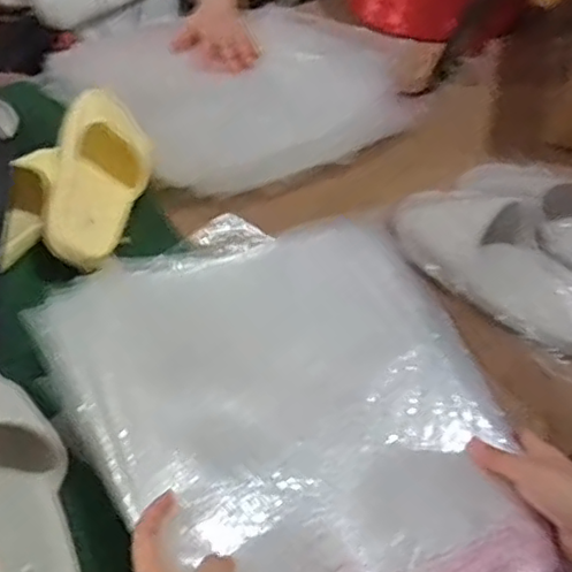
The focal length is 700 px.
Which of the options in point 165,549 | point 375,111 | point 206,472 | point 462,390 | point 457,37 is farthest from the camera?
point 457,37

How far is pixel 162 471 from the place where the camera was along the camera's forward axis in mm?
511

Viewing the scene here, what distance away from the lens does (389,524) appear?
51.5 centimetres

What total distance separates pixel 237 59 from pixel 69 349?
566mm

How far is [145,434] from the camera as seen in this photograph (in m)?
0.539

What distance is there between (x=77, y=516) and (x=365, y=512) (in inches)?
9.00

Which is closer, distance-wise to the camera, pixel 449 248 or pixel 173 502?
pixel 173 502

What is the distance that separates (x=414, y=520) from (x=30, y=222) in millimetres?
490

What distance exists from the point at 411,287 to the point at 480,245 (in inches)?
4.23

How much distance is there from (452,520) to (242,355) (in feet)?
0.732

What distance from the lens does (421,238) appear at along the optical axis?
29.68 inches

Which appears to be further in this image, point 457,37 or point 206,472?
point 457,37

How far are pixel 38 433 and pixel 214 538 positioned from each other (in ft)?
0.569

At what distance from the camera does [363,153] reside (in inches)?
36.06

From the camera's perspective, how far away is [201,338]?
0.632m

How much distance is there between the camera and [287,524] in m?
0.500

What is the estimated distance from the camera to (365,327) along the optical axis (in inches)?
25.55

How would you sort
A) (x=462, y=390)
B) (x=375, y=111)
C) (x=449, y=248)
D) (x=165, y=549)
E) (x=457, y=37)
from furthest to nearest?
1. (x=457, y=37)
2. (x=375, y=111)
3. (x=449, y=248)
4. (x=462, y=390)
5. (x=165, y=549)

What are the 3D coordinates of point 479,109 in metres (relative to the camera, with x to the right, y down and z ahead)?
(0.243, -0.219, 0.928)

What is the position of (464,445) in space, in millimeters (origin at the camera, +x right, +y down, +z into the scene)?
(142, 128, 559)

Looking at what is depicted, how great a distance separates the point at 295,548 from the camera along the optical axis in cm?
48.8

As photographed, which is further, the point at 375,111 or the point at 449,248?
the point at 375,111

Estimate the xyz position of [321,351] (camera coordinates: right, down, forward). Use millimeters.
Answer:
(32, 60, 632)
